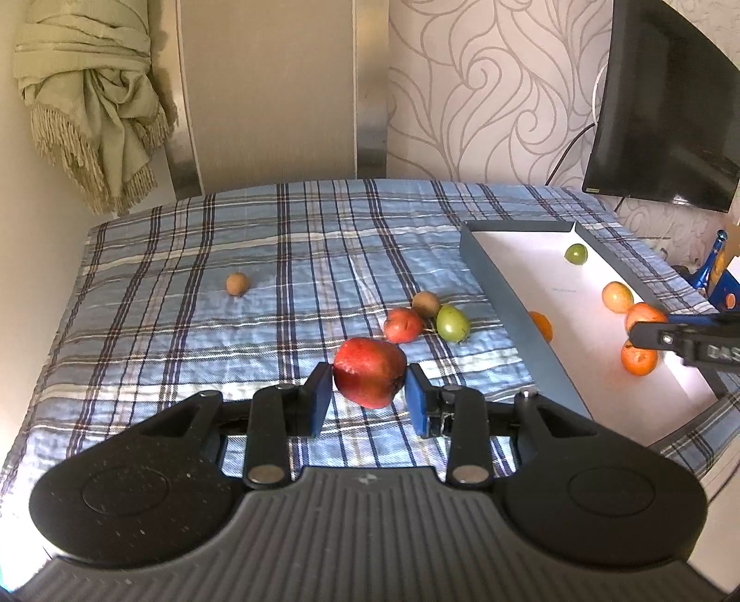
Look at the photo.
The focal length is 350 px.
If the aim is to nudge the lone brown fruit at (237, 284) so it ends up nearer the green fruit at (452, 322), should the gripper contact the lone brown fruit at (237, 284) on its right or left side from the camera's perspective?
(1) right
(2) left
(2)
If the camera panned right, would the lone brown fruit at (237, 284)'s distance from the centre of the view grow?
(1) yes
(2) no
(1)
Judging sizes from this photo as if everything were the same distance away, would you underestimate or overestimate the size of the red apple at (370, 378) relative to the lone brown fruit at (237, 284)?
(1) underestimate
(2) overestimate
(2)
